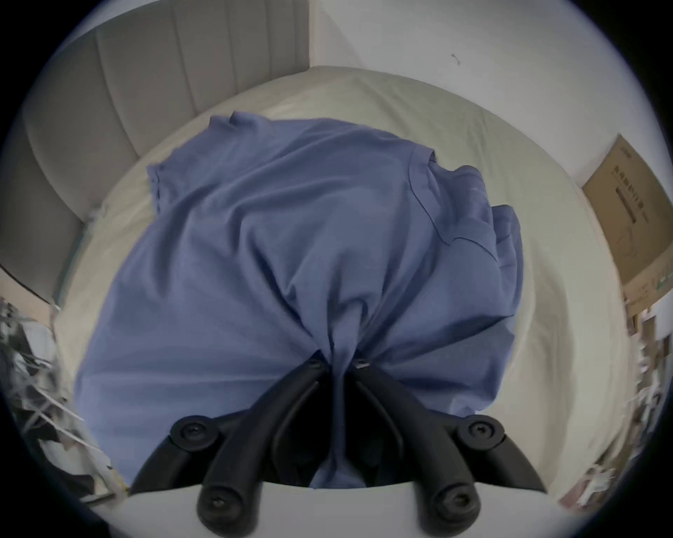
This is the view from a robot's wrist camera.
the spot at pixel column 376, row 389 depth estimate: 0.069 m
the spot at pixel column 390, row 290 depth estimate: 0.128 m
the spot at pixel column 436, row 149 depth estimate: 0.217 m
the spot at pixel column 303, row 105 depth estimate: 0.267 m
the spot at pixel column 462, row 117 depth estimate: 0.330 m
